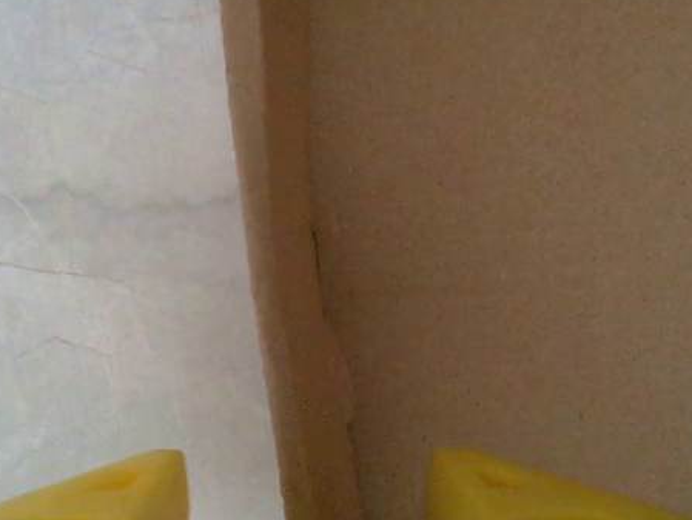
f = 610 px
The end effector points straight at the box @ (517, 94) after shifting 4 cm right and 5 cm up.
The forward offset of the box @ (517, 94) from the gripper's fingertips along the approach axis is 5 cm.
